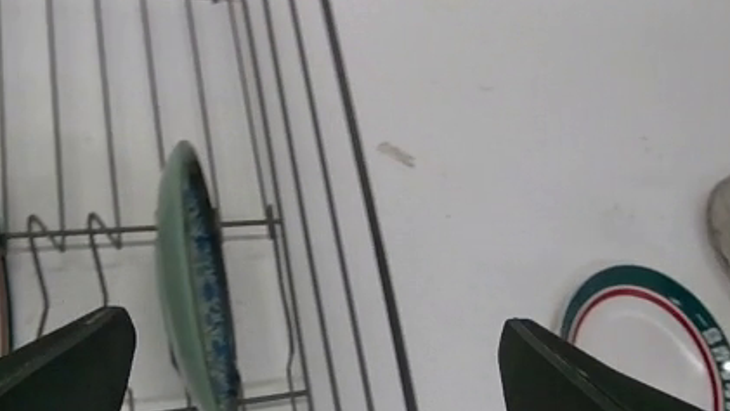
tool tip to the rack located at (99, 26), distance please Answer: roughly 0.391 m
